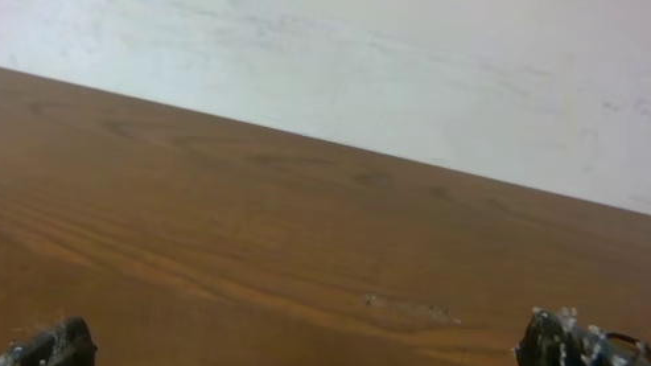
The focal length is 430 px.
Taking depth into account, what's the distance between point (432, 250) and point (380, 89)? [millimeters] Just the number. 232
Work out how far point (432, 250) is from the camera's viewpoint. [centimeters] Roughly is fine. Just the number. 44
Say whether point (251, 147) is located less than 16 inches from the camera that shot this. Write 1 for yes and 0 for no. 0
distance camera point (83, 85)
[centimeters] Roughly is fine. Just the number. 61
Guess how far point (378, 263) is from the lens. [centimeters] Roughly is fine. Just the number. 40
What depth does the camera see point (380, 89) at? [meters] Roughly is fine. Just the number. 0.57
